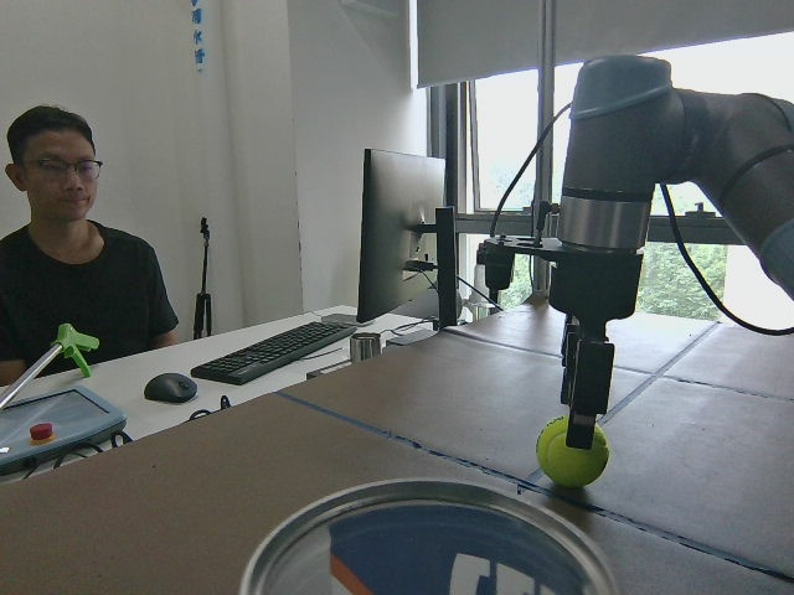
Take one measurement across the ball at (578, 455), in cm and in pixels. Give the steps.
Real size ≈ 6.3 cm
Edge pixels: (538, 442), (606, 464)
Apparent size = √((606 − 538)² + (464 − 442)²) = 71 px
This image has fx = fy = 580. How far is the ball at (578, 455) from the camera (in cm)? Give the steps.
Depth = focal length × real size ÷ apparent size = 580 × 6.3 ÷ 71 = 51.5 cm
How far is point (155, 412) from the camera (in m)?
1.005
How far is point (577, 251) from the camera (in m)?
0.487
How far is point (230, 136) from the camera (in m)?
2.527
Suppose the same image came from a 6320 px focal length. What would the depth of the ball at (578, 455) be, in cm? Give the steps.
Depth = focal length × real size ÷ apparent size = 6320 × 6.3 ÷ 71 = 560.8 cm
